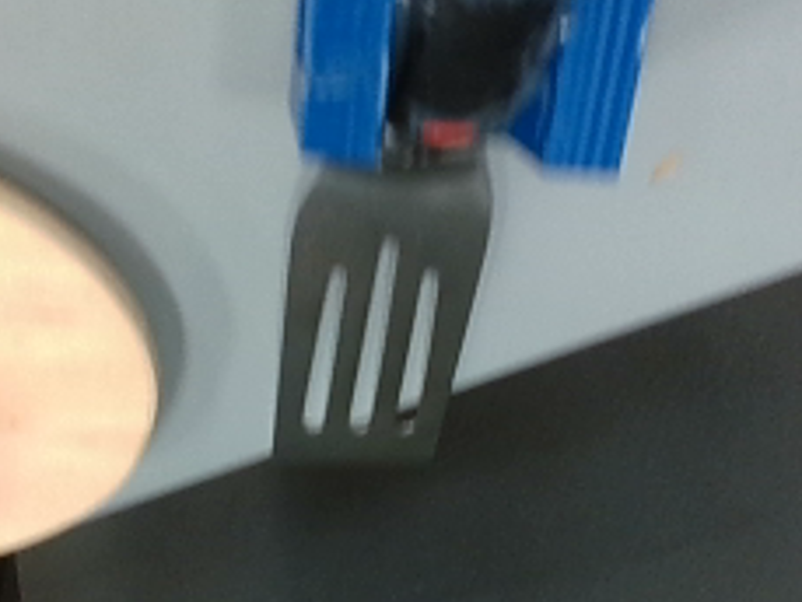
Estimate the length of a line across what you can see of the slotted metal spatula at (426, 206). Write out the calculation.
Actual size ≈ 3.7 cm
Edge pixels: (320, 175), (488, 225)
Size in pixels = sqrt((488 - 320)^2 + (225 - 175)^2) = 175 px
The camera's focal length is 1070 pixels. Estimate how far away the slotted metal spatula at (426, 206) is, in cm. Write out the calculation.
Distance = focal length * actual size / size in pixels = 1070 * 3.7 / 175 = 22.6 cm
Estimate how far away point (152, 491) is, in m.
0.28
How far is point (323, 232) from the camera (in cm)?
22.5
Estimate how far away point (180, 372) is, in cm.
25.0
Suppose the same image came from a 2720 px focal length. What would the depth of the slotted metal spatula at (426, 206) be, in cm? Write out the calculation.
Distance = focal length * actual size / size in pixels = 2720 * 3.7 / 175 = 57.5 cm
